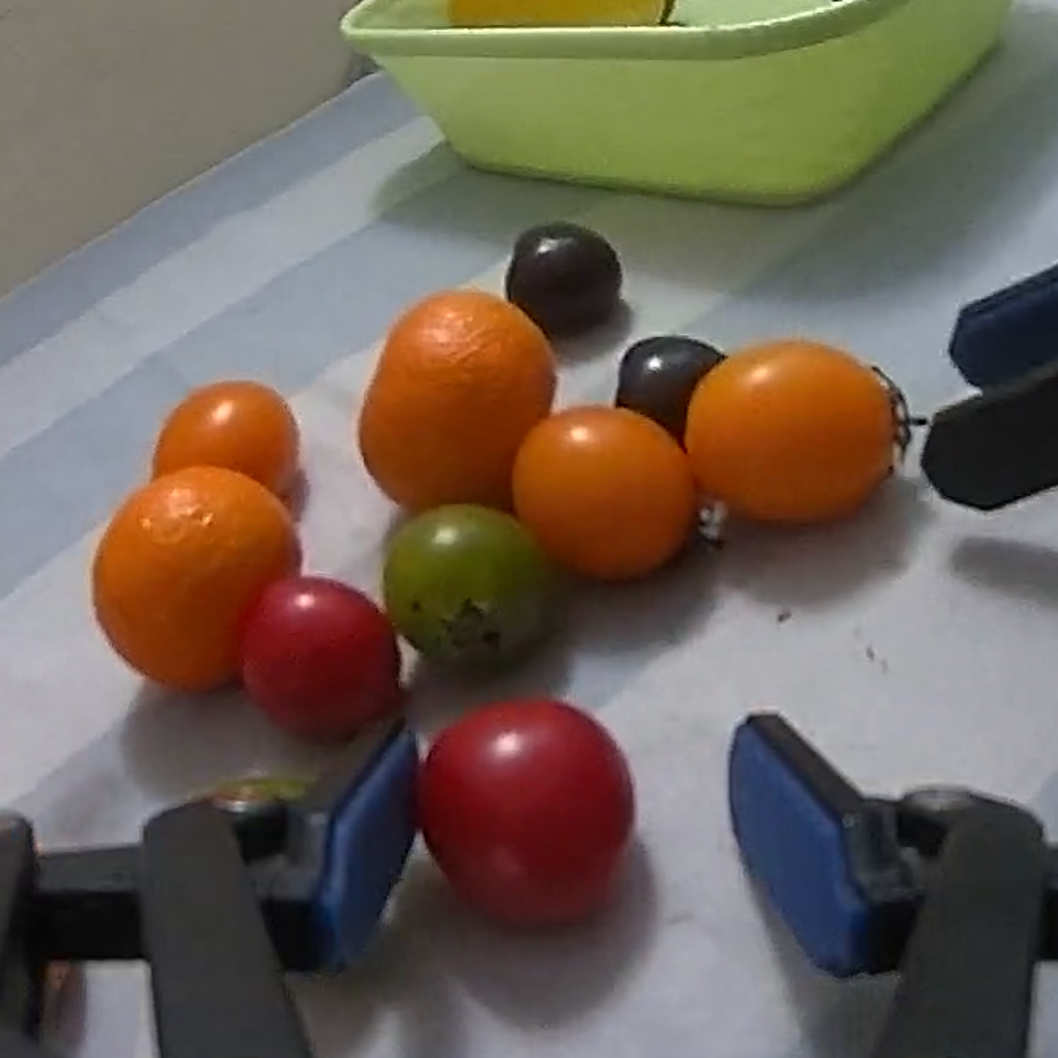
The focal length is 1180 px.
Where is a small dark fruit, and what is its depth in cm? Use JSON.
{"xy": [561, 276], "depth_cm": 25.9}
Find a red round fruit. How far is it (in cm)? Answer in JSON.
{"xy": [526, 795], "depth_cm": 14.3}
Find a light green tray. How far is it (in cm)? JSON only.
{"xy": [770, 92], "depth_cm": 25.8}
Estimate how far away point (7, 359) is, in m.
0.342
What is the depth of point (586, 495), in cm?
19.6
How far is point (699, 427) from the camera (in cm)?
19.9
